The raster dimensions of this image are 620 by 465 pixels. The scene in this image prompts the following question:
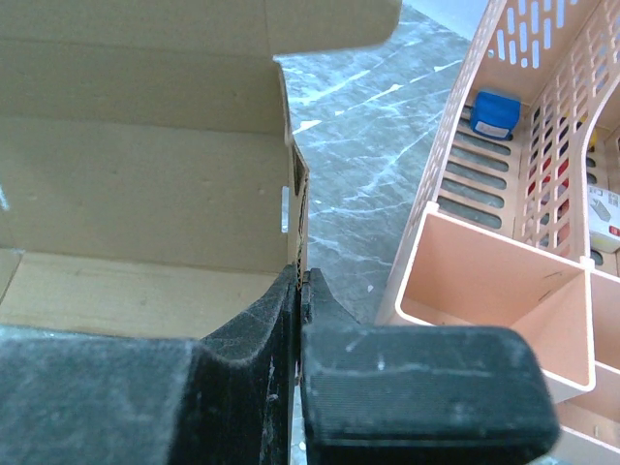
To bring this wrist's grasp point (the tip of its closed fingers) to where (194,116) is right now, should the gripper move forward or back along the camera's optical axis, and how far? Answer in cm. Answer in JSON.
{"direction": "forward", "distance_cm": 2.3}

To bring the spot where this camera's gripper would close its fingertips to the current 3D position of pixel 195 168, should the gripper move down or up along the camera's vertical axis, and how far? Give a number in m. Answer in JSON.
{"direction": "up", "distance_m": 0.048}

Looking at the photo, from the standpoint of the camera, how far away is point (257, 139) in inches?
7.18

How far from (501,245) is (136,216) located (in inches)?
7.93

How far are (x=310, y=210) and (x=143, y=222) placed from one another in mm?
126

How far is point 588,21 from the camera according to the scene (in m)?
0.315

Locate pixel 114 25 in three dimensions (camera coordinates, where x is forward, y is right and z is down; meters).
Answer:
(0.136, -0.073, -0.074)

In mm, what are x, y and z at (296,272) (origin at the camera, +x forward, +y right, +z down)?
(141, -8, 16)

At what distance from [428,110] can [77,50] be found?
1.085ft

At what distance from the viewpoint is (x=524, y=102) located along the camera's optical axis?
0.389 metres

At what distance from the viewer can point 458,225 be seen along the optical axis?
0.194m

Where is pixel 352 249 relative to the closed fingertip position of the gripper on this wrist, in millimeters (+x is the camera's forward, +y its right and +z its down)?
(136, 29, -2)

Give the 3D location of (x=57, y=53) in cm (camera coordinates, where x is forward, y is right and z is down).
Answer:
(14.8, -10.2, -6.9)

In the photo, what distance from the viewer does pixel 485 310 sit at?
23.8 cm

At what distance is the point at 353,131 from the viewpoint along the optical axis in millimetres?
365

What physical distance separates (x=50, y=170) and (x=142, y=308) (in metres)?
0.094

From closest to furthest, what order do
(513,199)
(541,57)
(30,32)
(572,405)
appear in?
(30,32), (572,405), (513,199), (541,57)

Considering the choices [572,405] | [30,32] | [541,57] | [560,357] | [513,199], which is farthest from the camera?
[541,57]

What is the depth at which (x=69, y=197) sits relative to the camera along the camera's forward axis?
8.45 inches

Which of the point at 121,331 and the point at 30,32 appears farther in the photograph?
the point at 121,331

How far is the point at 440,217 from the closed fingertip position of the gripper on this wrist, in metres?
0.083

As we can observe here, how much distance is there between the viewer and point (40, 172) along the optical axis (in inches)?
8.03

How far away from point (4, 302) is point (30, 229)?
0.158ft

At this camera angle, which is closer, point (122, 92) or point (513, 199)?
point (122, 92)

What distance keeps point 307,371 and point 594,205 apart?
0.355 m

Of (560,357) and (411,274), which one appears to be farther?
(411,274)

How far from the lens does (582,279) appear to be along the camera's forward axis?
7.19 inches
